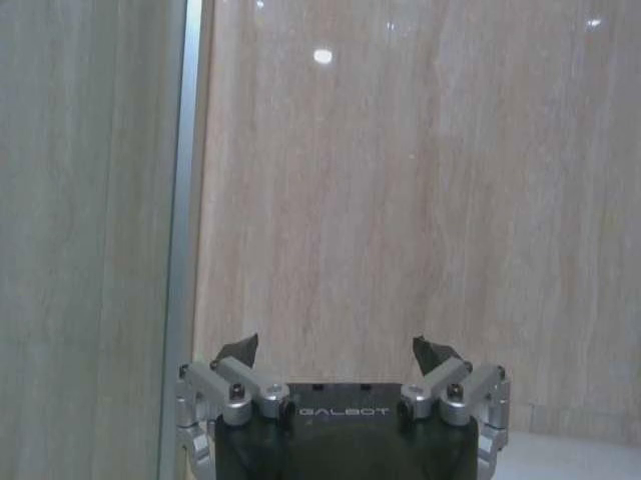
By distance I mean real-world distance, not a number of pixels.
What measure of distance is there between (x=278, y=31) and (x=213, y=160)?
180mm

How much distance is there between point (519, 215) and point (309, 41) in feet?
1.283

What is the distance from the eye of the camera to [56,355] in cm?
45.1

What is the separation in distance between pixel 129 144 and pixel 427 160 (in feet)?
1.452

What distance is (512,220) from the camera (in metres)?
0.517

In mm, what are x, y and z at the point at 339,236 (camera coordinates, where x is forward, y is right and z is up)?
(501, 24, 12)

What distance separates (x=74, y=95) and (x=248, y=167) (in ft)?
0.850

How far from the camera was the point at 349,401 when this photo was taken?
0.121 metres

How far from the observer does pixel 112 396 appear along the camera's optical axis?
0.446m

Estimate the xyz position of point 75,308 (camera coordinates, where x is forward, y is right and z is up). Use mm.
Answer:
(454, -348, -65)

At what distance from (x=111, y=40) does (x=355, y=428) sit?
0.555m

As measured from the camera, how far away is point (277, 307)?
1.623 feet

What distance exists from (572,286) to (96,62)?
2.555ft

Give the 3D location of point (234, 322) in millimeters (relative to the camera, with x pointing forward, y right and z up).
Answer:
(491, -134, -86)

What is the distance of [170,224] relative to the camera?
45.6 centimetres

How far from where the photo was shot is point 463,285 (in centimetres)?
51.1

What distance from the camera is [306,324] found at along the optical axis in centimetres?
49.6

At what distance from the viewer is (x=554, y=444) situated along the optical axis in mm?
457
